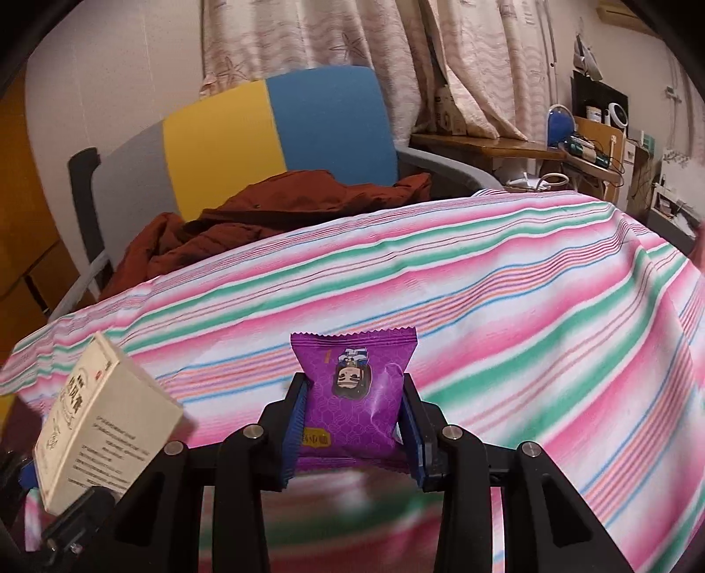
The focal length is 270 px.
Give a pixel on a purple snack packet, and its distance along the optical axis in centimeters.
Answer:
(353, 392), 9.7 centimeters

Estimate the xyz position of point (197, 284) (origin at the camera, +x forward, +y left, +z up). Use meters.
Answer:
(0.276, 0.176, 0.028)

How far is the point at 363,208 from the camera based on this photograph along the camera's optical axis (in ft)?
1.321

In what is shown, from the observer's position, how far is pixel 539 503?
43mm

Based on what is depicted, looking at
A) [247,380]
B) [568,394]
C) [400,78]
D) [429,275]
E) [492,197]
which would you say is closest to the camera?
[568,394]

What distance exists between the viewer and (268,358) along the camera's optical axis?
182 millimetres

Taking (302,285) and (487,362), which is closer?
(487,362)

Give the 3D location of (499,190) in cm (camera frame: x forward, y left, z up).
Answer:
(46.7, -30.9, 24.7)

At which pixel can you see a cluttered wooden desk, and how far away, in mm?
[529, 150], 670 mm

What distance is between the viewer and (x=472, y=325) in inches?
7.00

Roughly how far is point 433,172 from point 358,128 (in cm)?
30.0

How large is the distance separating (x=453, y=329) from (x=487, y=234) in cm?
16.0

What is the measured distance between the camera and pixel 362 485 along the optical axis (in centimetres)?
11.0

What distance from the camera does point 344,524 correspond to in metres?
0.095

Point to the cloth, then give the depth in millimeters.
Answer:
[529,309], 179 millimeters

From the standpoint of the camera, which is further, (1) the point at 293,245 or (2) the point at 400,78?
(2) the point at 400,78

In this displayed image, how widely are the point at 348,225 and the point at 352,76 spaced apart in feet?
2.495

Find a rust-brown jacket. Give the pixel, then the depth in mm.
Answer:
(265, 216), 414 mm

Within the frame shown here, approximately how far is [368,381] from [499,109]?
132.5 centimetres

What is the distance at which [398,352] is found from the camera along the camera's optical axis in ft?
0.360

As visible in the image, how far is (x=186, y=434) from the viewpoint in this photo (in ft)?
0.451
